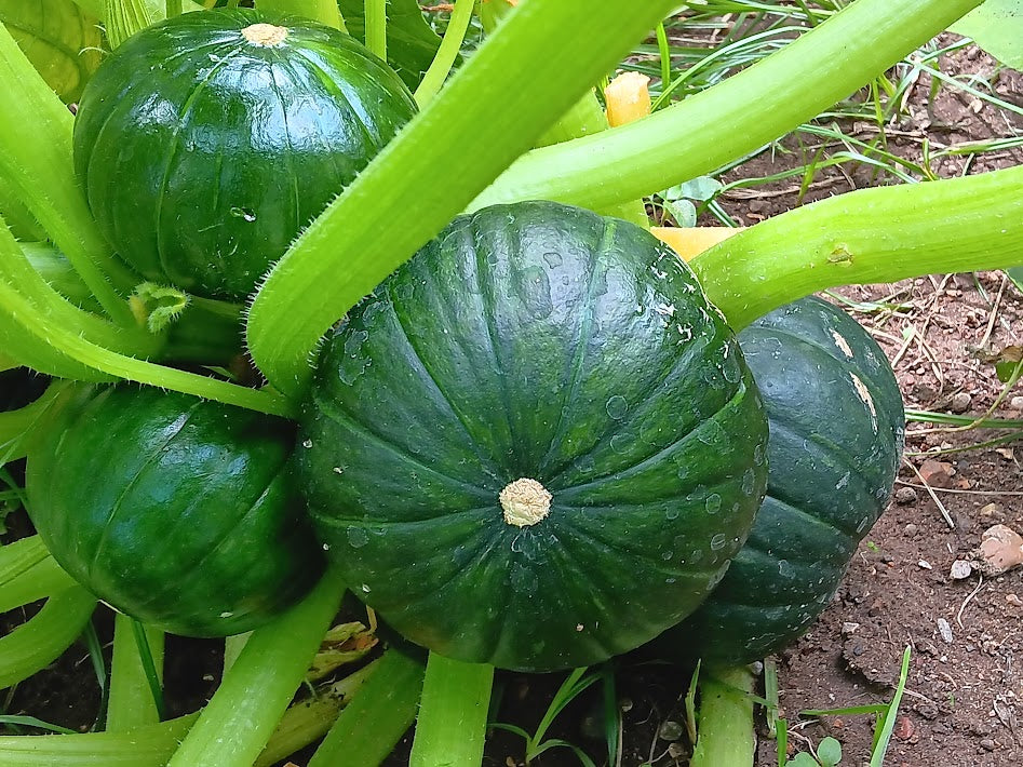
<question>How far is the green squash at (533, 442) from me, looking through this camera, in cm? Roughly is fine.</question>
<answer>Approx. 57 centimetres.</answer>
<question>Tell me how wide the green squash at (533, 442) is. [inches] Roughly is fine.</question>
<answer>Approx. 7 inches.</answer>
